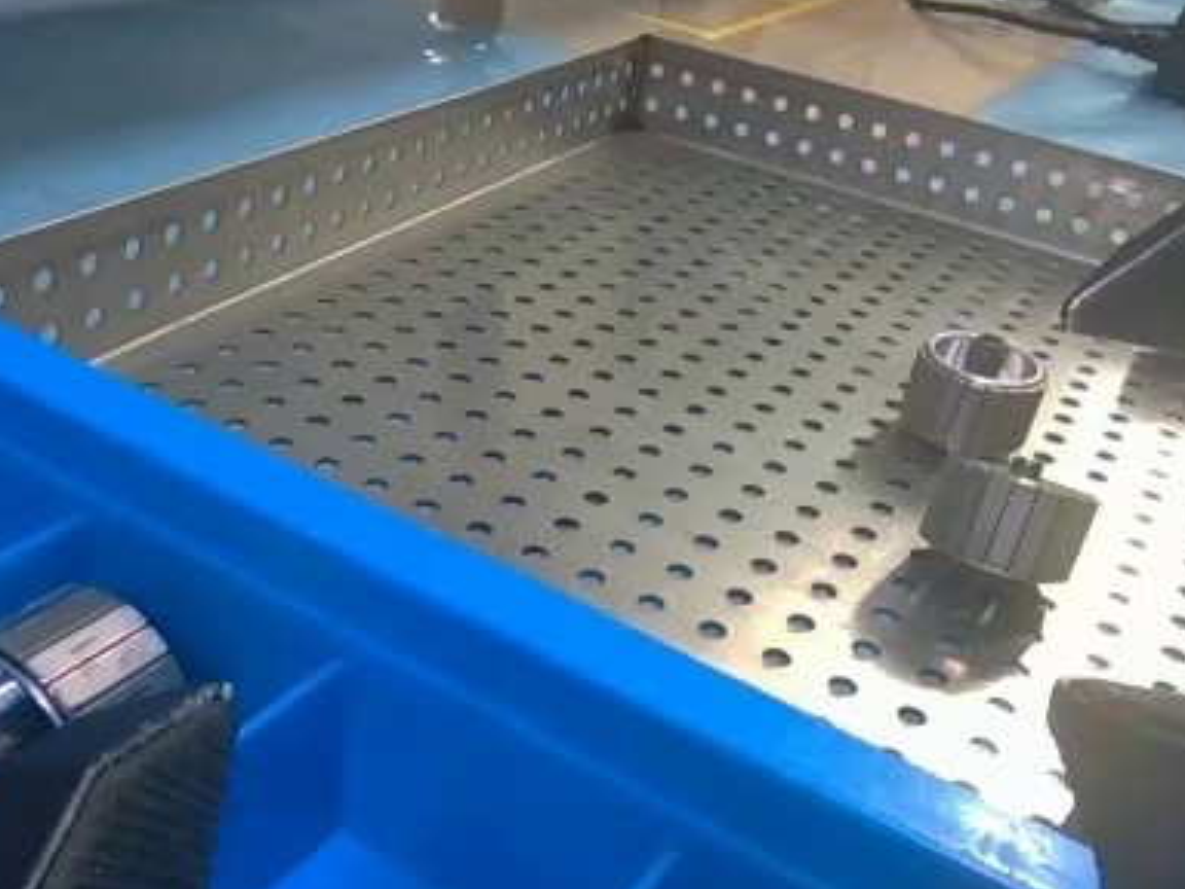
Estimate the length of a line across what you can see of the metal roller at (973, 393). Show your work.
Actual span ~ 3.5 cm
Opposite edges: (910, 370), (1034, 417)
Apparent span = sqrt((1034 - 910)**2 + (417 - 370)**2) = 133 px
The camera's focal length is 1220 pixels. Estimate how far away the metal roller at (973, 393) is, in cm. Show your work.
Depth = focal length * actual span / apparent span = 1220 * 3.5 / 133 = 32.1 cm
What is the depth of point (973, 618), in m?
0.274
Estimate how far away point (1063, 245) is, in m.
0.476
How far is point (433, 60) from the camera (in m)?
0.586
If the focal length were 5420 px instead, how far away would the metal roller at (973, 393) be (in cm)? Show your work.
Depth = focal length * actual span / apparent span = 5420 * 3.5 / 133 = 142.6 cm
